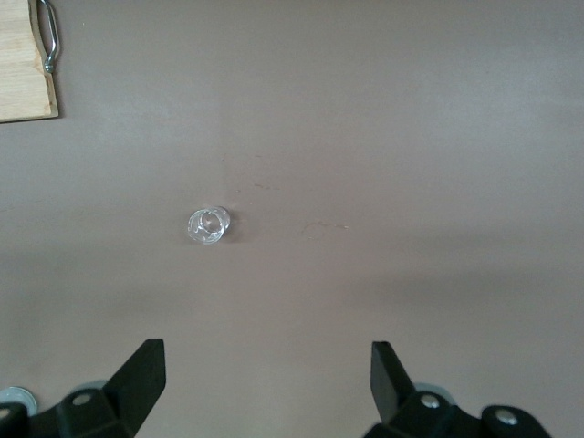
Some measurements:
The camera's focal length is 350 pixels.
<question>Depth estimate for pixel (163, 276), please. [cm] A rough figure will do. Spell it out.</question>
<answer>fifty-six centimetres</answer>
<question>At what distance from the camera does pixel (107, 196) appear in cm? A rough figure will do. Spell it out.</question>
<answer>fifty-four centimetres</answer>
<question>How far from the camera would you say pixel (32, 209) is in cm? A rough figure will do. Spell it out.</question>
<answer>fifty-four centimetres</answer>
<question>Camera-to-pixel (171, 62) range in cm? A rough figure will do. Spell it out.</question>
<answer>fifty-one centimetres</answer>
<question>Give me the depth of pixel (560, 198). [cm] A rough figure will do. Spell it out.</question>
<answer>fifty-four centimetres</answer>
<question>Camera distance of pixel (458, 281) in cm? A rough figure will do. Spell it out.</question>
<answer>fifty-six centimetres</answer>
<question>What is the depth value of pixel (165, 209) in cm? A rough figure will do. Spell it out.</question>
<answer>fifty-four centimetres</answer>
